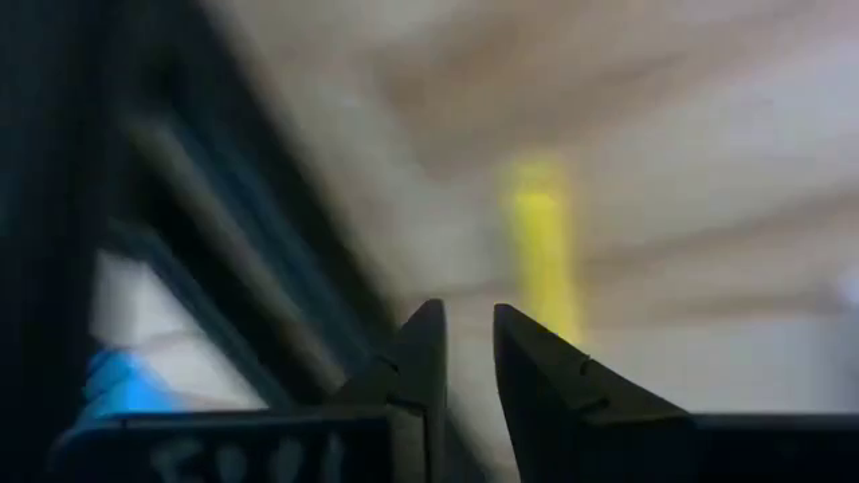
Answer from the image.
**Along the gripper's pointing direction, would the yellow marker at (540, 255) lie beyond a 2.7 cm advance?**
nope

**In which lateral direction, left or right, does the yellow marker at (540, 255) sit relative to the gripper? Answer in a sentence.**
The yellow marker at (540, 255) is positioned to the gripper's right.

